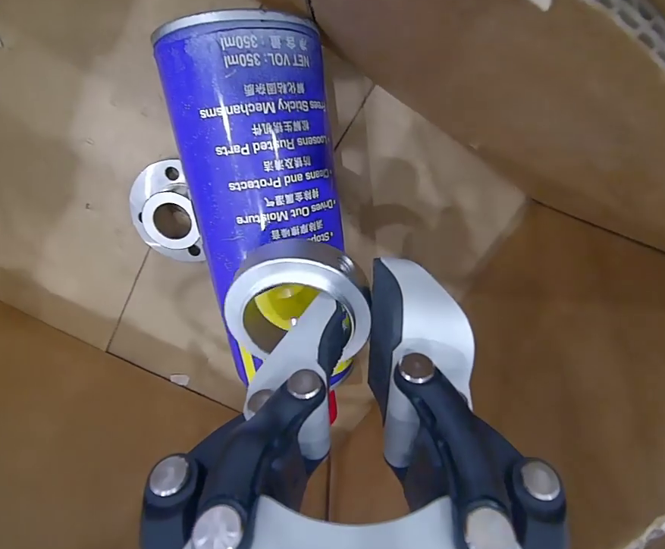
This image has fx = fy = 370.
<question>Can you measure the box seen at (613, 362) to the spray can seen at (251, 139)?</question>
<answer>That's roughly 152 mm.</answer>
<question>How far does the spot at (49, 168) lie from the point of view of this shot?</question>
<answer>Estimated at 209 mm.</answer>
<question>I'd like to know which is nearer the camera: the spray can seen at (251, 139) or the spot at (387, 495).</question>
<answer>Going with the spray can seen at (251, 139).</answer>
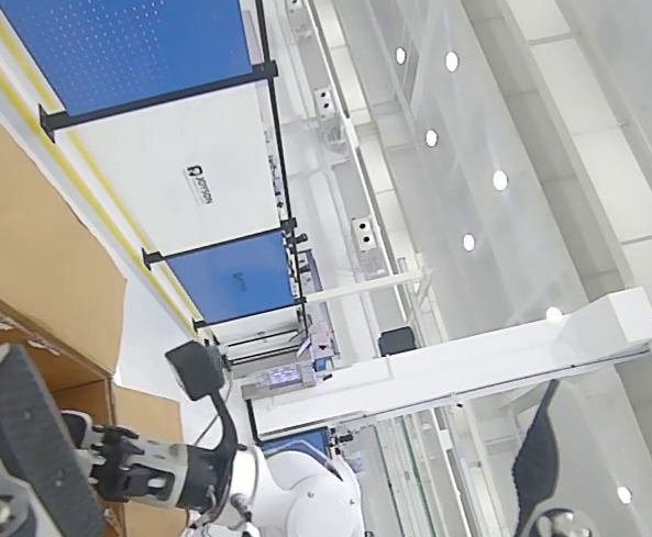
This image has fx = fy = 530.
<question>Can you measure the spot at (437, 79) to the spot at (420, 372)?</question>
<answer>That's roughly 4198 mm.</answer>
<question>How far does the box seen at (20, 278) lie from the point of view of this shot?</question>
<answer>Estimated at 397 mm.</answer>
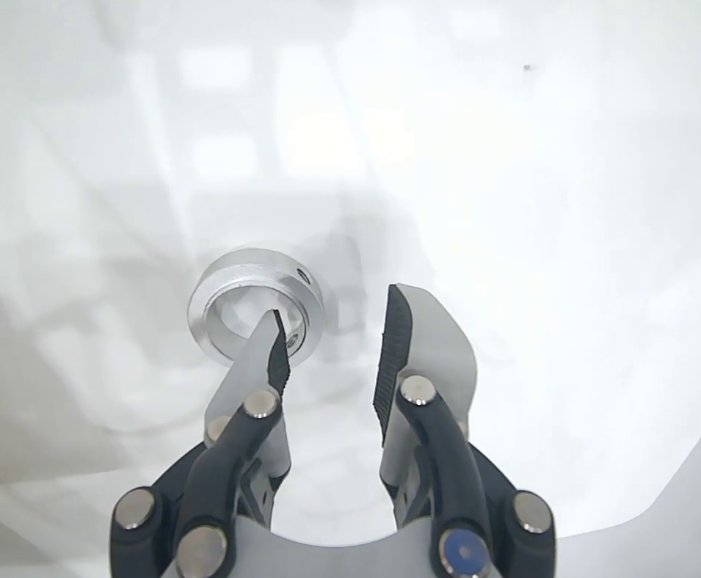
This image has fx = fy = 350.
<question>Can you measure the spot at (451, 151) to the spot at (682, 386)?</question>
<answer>That's roughly 205 mm.</answer>
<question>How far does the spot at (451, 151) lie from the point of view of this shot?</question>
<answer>Estimated at 119 mm.</answer>
